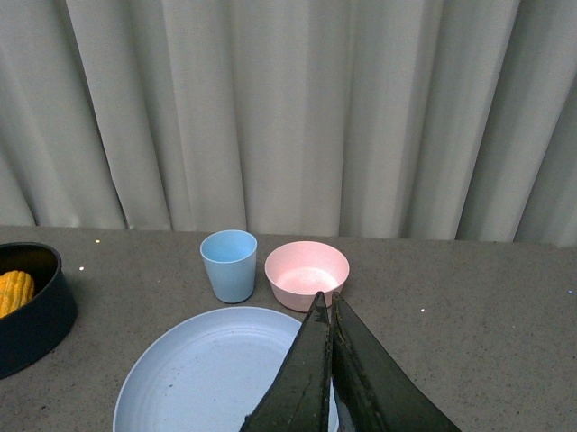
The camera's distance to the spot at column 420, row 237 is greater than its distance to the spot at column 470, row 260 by 9 cm.
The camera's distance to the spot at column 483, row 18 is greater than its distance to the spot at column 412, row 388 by 41 cm.
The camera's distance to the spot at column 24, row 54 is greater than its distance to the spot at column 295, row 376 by 45 cm.
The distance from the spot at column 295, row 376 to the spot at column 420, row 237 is 68 cm.
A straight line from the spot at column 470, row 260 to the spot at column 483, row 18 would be 37 cm long.
